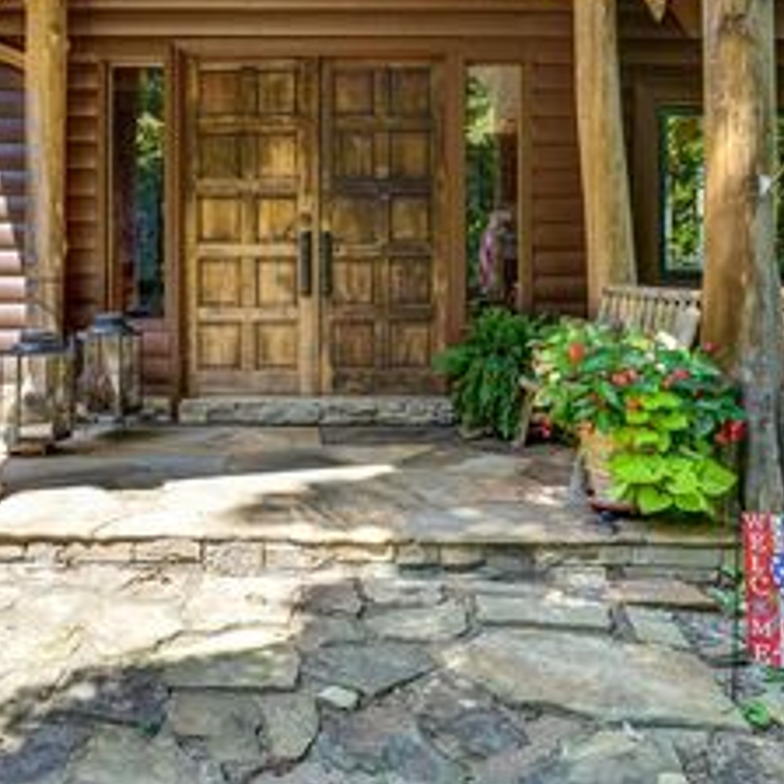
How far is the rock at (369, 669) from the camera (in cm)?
271.7
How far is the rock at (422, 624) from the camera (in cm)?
301.6
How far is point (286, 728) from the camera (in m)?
2.393
